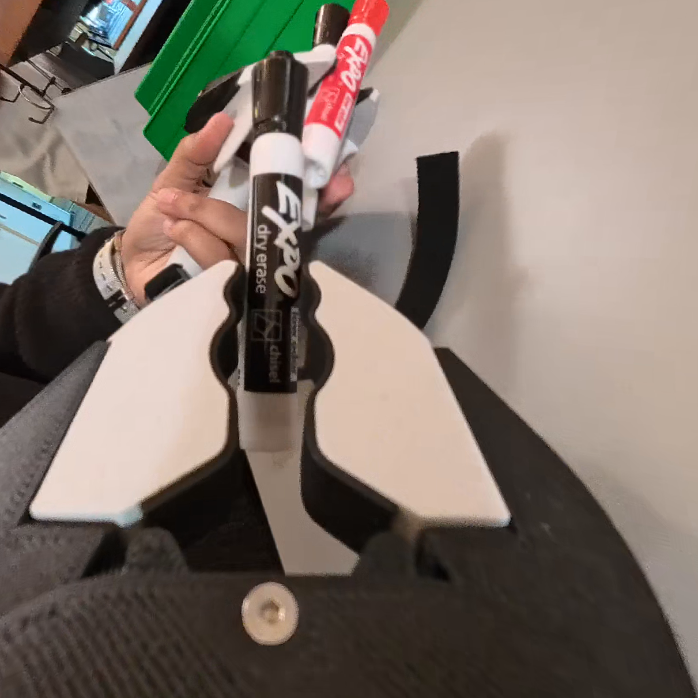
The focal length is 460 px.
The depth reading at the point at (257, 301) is 12.8 centimetres.
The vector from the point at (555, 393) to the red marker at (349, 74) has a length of 15.0 centimetres.
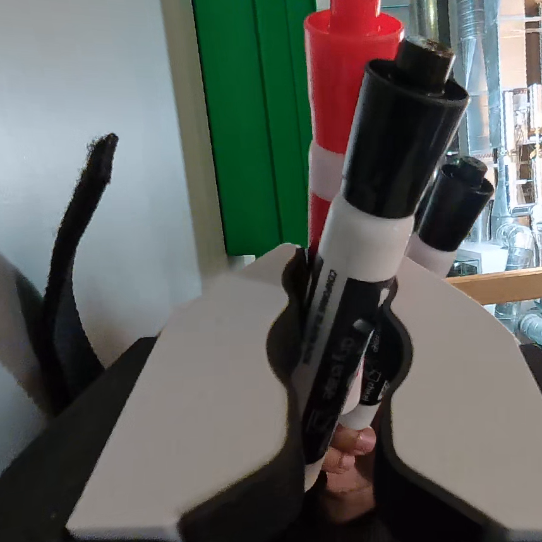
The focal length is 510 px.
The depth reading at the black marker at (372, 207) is 9.0 centimetres.
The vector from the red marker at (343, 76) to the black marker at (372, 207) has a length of 2.6 centimetres.
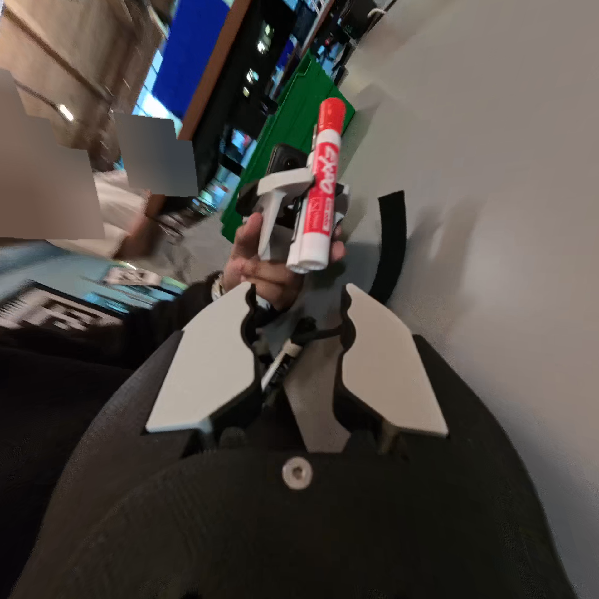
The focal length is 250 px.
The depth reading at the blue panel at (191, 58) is 63.1 centimetres.
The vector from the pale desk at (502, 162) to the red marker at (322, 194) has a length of 10.6 centimetres.
